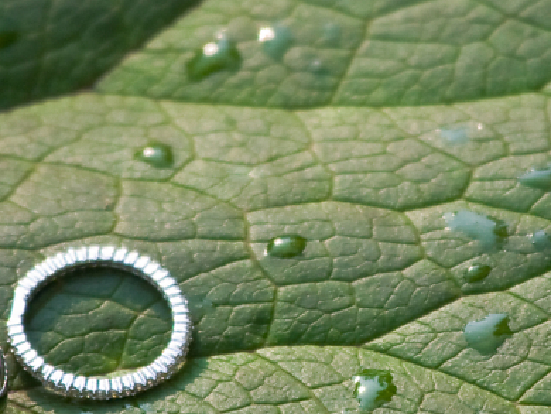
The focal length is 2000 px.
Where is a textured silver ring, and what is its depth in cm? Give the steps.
Location: (101, 383)
Endpoints: (12, 317), (191, 334)
Apparent span = sqrt((191 - 12)^2 + (334 - 317)^2) = 180 px
Actual span ≈ 1.6 cm
Depth = focal length * actual span / apparent span = 2000 * 1.6 / 180 = 17.8 cm
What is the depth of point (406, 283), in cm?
18.6
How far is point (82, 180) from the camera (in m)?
0.19
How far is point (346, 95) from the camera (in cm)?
19.9
